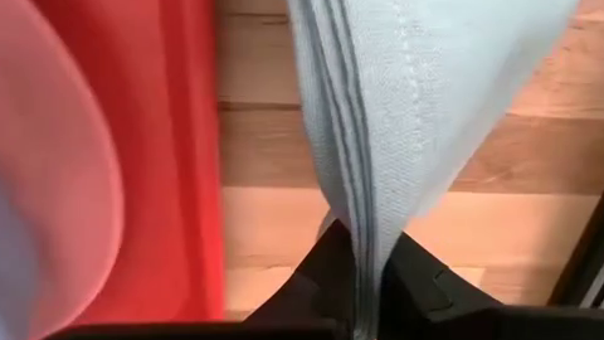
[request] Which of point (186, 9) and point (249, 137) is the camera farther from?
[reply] Point (249, 137).
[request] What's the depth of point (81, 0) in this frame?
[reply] About 144 millimetres.
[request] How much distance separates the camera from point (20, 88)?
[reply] About 155 millimetres.
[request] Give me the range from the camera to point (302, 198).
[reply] About 199 millimetres.
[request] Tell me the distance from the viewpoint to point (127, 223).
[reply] About 194 millimetres.
